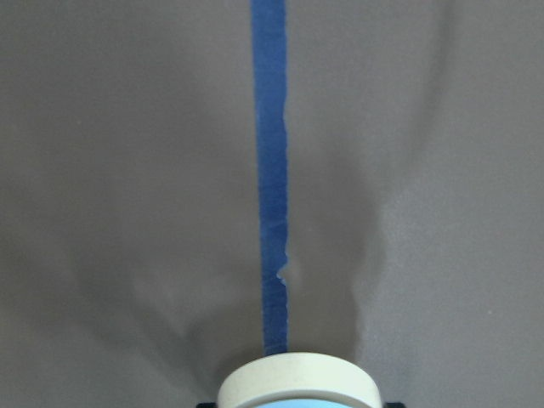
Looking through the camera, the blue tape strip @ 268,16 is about 11.3 centimeters away.
